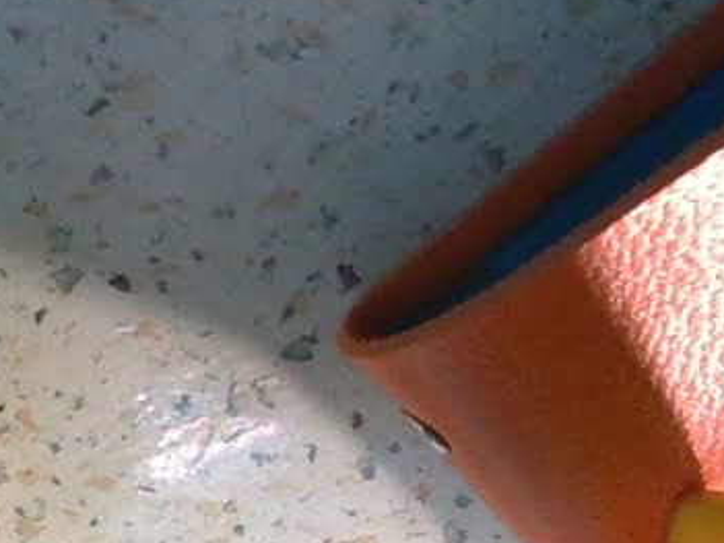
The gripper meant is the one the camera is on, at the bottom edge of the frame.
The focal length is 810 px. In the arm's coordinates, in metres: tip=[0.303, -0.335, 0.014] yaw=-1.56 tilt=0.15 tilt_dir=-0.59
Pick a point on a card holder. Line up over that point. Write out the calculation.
Card holder: at (706, 298)
Where the gripper would land: (261, 505)
Error right in the image ≈ 0.039 m
Error up in the image ≈ 0.034 m
Image right, in the arm's axes = (cos(yaw), sin(yaw)) = (cos(-1.56), sin(-1.56)) = (0.011, -1.000)
Image up, in the arm's axes = (-sin(yaw), cos(yaw)) = (1.000, 0.011)
Move = error right · image right + error up · image up = 0.039 · (0.011, -1.000) + 0.034 · (1.000, 0.011) = (0.034, -0.039) m
New position = tip + move = (0.303, -0.335) + (0.034, -0.039) = (0.337, -0.374) m
Length of the move = √(0.034² + (-0.039)²) = 0.052 m
Lined up before the move (within 0.02 m)? 0.052 ≥ 0.02, so no
